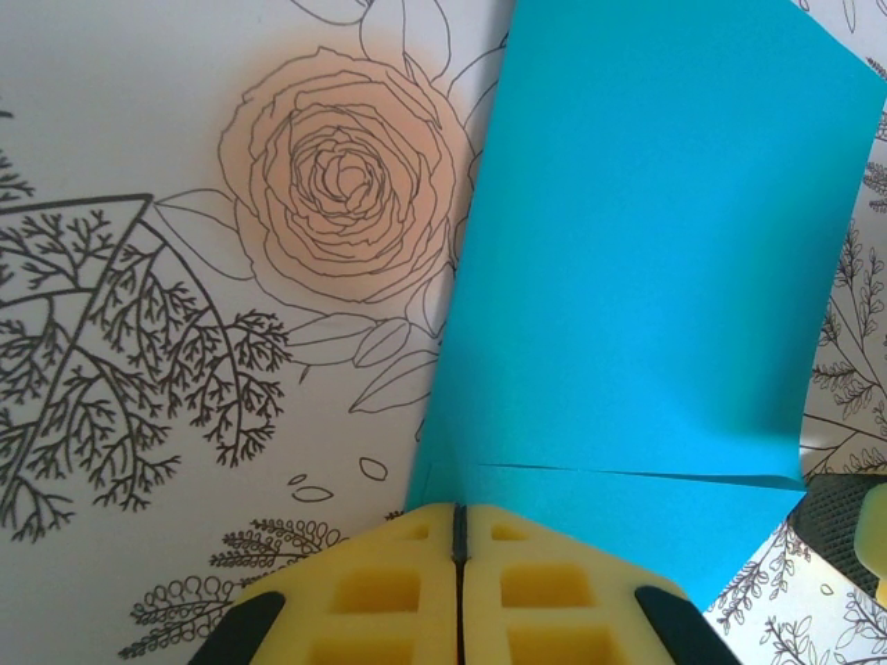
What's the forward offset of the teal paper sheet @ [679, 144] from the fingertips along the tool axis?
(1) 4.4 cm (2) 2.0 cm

1

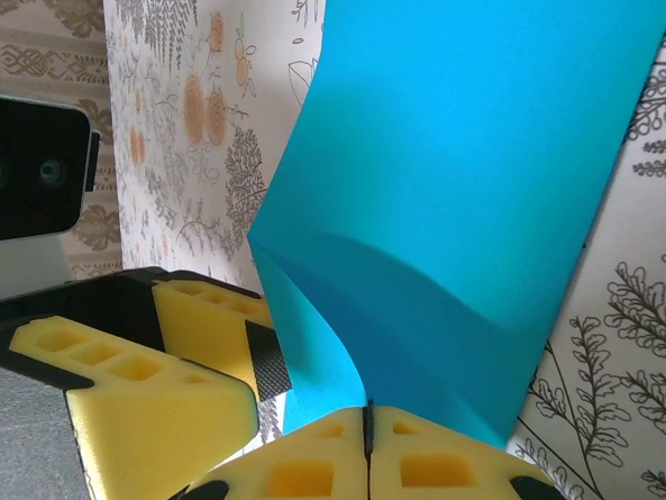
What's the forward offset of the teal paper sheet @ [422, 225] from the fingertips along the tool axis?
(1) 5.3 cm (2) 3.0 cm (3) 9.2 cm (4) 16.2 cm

2

